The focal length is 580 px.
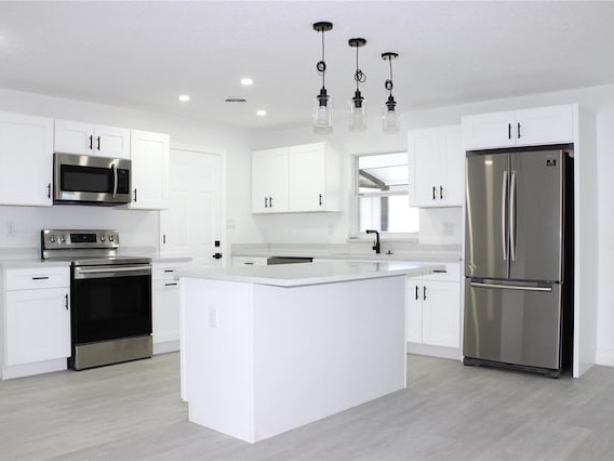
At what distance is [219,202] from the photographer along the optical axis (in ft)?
22.1

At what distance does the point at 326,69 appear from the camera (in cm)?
440

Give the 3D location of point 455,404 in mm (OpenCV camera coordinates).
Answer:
(972, 1134, 3799)

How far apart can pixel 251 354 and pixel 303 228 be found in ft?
12.8

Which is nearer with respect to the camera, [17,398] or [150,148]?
[17,398]

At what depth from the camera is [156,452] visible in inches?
116

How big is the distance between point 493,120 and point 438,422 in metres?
2.66

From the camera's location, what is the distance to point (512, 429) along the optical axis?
130 inches

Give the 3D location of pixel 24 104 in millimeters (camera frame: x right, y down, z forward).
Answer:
(-2480, -1105, 5115)

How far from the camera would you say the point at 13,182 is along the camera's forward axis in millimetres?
4736

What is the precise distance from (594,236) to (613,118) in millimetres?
1010

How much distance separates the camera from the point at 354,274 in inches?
127

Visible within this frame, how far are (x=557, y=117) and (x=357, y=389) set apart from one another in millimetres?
2675

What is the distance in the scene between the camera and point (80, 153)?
201 inches

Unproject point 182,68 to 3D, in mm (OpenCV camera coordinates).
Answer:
(-941, -1218, 4390)

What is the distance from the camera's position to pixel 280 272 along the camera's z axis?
332 centimetres

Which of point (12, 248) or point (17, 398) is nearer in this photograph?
point (17, 398)

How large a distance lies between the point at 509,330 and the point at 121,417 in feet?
9.98

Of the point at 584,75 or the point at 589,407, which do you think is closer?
the point at 589,407

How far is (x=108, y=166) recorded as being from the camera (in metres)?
5.27

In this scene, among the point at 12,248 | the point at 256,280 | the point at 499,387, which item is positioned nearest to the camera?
the point at 256,280

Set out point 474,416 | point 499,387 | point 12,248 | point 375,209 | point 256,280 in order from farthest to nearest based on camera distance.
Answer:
point 375,209
point 12,248
point 499,387
point 474,416
point 256,280

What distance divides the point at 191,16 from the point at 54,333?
9.17 feet
